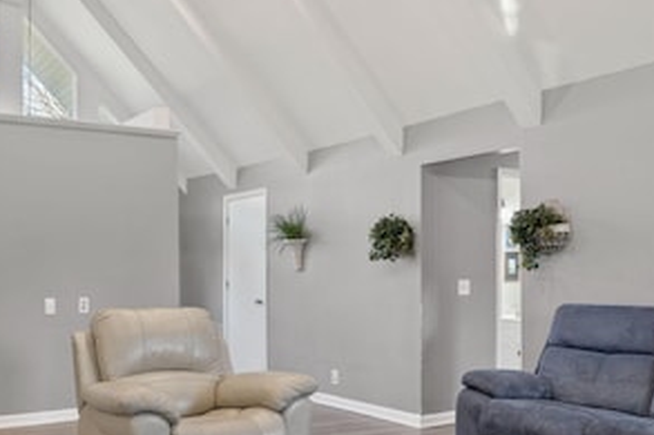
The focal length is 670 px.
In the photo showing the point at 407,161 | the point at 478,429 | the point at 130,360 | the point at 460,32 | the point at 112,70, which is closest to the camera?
the point at 130,360

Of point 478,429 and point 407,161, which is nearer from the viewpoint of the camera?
point 478,429

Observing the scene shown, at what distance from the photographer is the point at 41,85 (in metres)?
7.96

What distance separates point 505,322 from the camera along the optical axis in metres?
6.98

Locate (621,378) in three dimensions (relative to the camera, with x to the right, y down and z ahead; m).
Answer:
(1.56, 0.90, 4.03)

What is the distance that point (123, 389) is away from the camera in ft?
9.41

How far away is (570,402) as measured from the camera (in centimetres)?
410

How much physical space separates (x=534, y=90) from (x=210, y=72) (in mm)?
2963

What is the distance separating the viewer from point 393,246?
18.5 feet

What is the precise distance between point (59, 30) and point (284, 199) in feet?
11.0

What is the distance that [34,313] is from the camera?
500 cm

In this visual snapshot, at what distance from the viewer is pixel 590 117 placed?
16.0ft

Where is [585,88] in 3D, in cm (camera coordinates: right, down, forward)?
(160, -81, 490)

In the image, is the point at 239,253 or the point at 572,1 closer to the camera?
the point at 572,1

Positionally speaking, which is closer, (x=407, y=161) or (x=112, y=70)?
(x=407, y=161)

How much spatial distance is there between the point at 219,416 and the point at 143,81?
16.5ft

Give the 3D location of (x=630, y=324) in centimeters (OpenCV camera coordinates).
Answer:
(164, 62, 417)

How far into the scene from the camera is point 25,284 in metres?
4.96

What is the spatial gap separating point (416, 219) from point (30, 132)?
316 cm

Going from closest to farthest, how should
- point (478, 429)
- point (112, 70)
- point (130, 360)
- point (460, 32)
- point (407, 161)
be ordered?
point (130, 360) < point (478, 429) < point (460, 32) < point (407, 161) < point (112, 70)

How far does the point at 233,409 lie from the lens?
3287 millimetres

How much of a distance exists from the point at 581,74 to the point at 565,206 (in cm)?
85

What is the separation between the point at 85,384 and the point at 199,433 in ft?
2.46
